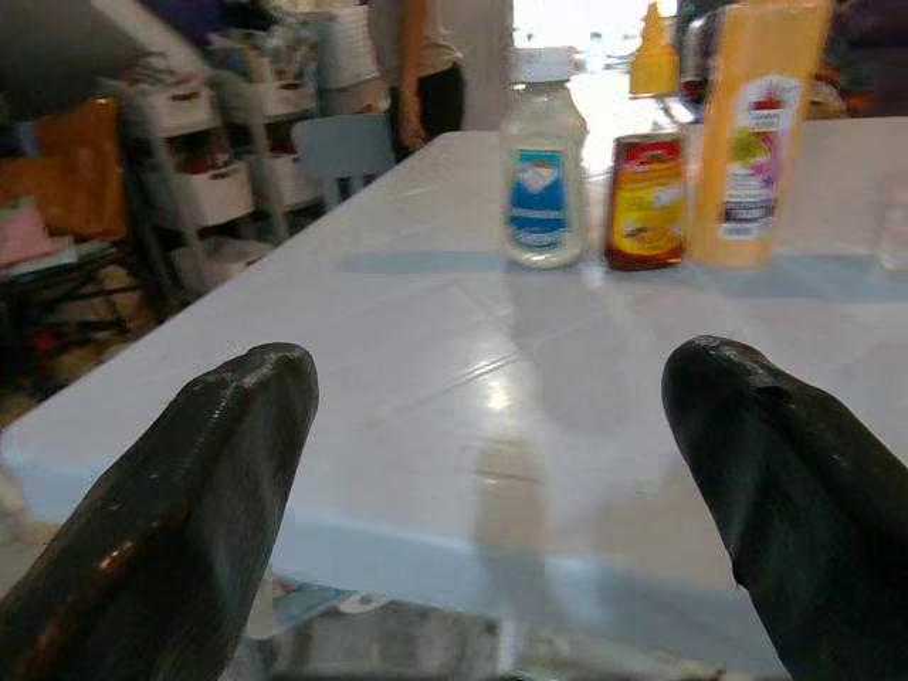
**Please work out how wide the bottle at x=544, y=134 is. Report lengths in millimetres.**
49 millimetres

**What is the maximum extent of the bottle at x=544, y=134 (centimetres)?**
13.6 centimetres

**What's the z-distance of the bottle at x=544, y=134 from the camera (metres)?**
0.362 metres

